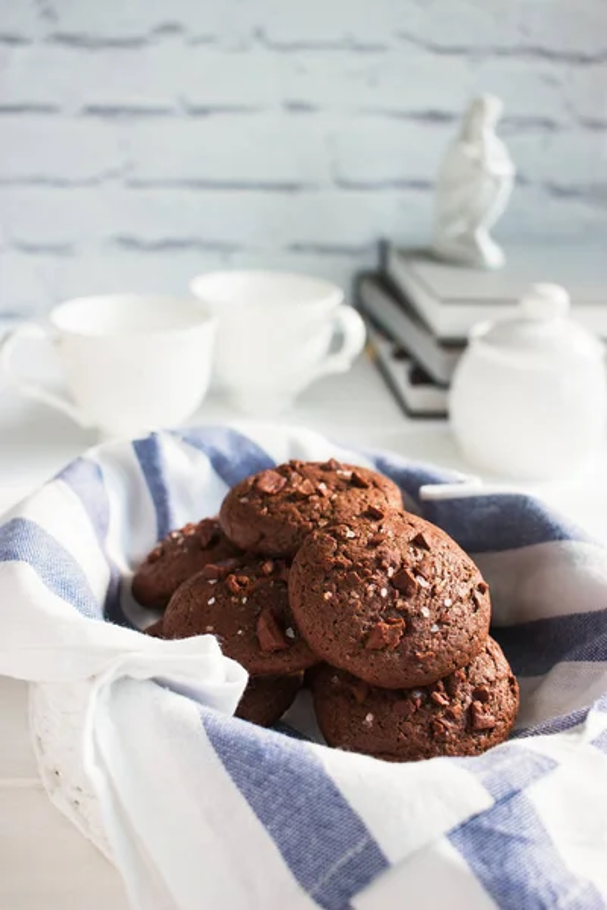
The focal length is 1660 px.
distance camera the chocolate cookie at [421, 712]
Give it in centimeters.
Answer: 65.3 centimeters or so.
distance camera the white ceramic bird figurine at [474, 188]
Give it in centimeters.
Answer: 106.3 centimeters or so.
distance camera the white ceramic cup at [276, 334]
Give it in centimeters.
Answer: 98.1 centimeters or so.
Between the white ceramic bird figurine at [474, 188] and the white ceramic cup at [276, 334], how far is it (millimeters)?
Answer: Best guess: 179 millimeters.
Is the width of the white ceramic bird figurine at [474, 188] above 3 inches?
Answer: no
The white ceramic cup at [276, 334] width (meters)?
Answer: That'd be about 0.086 meters.
